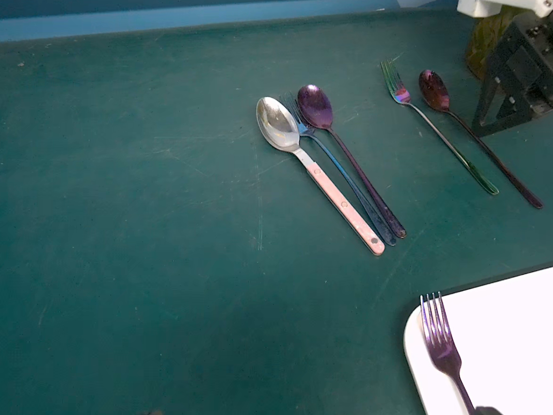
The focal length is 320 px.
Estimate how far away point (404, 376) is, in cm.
24.5
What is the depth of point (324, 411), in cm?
23.2
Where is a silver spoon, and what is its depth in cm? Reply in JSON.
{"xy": [278, 127], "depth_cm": 33.6}
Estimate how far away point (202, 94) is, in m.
0.384
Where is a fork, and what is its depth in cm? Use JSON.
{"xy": [397, 90], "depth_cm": 40.0}
